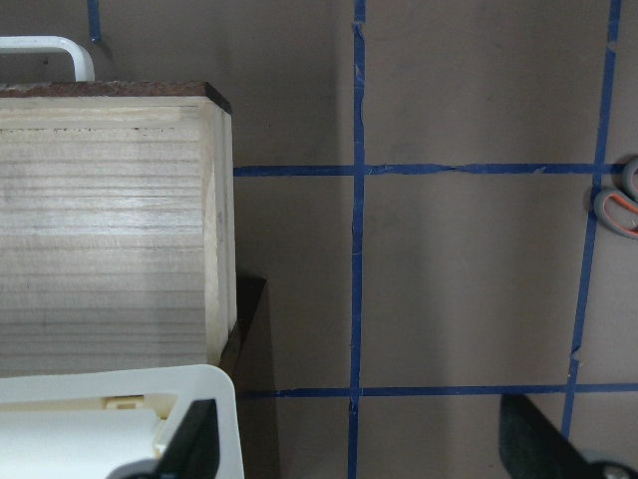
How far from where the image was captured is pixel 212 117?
28.2 cm

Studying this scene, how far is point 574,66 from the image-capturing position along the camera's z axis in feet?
1.435

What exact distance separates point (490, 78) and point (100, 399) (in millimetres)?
413

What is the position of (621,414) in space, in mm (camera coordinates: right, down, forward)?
(337, 197, 517)

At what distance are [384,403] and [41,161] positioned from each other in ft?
1.312

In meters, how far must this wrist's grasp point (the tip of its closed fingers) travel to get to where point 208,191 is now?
0.172

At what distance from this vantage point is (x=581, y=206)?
466 mm

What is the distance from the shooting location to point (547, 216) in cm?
46.8

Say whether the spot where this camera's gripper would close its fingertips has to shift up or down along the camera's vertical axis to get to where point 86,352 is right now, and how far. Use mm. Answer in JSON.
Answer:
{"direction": "down", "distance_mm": 28}

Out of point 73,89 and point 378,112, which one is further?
point 378,112

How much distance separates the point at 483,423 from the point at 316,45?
1.429 feet

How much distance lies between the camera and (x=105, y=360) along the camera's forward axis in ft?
1.159

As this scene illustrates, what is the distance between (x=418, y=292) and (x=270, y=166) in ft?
0.653

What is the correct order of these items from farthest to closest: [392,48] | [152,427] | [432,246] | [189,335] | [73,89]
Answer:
[432,246], [392,48], [189,335], [73,89], [152,427]

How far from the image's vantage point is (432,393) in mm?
507

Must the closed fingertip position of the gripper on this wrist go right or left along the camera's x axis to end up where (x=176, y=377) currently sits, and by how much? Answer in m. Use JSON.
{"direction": "left", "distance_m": 0.088}

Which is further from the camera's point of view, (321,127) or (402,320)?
(402,320)

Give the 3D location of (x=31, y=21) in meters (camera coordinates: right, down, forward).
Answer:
(-0.266, -0.200, 0.422)

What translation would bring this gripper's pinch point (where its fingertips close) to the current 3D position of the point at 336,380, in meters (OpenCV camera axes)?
(0.005, 0.095, 0.341)

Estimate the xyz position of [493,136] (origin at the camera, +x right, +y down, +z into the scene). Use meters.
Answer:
(0.168, -0.100, 0.450)

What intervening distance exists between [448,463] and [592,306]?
0.235 meters

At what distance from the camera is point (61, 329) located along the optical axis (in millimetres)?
350

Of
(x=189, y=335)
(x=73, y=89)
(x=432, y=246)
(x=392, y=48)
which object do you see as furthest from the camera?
(x=432, y=246)

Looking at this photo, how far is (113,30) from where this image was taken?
1.391ft

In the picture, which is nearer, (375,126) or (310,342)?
(375,126)

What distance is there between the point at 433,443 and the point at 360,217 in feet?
0.891

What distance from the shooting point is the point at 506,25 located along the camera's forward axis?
0.429 metres
